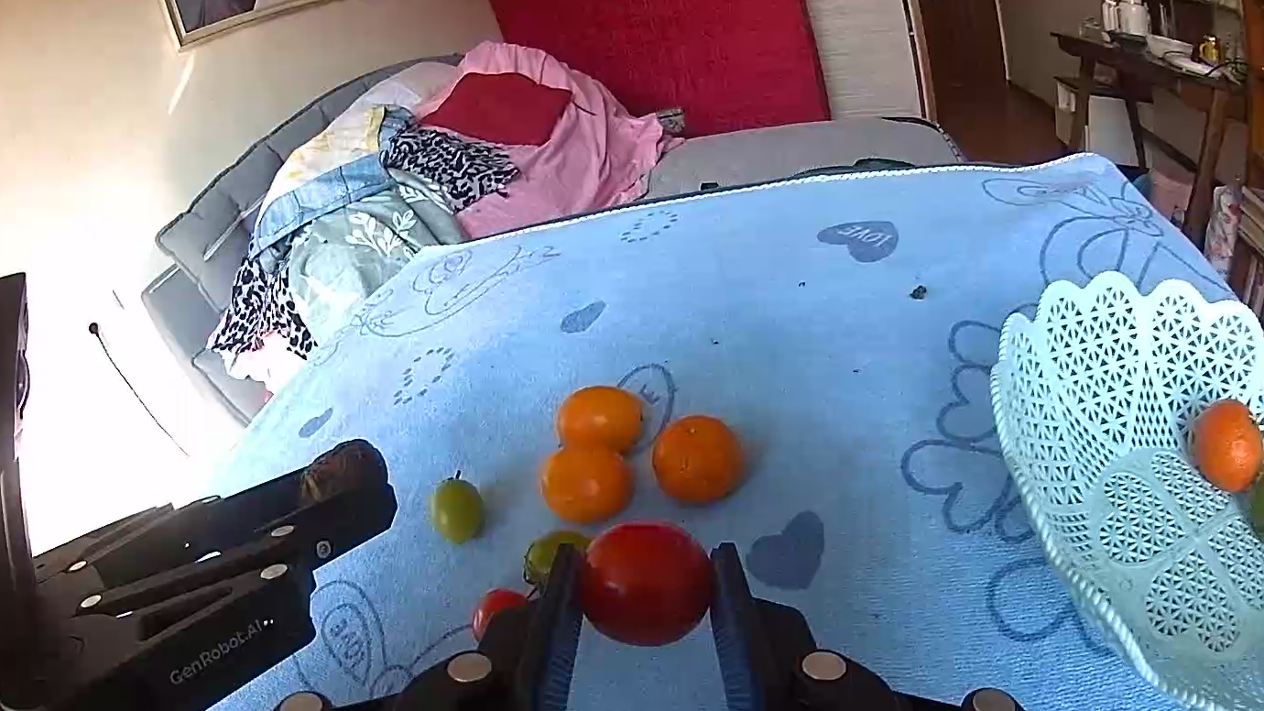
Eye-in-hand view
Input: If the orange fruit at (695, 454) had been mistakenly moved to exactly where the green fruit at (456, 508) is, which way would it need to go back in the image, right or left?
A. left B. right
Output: B
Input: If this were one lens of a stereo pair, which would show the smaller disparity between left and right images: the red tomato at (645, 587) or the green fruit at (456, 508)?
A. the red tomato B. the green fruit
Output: B
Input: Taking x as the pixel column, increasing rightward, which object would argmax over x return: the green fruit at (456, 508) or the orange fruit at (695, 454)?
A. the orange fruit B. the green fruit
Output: A
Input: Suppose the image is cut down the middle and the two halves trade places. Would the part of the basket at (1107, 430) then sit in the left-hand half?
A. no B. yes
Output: B
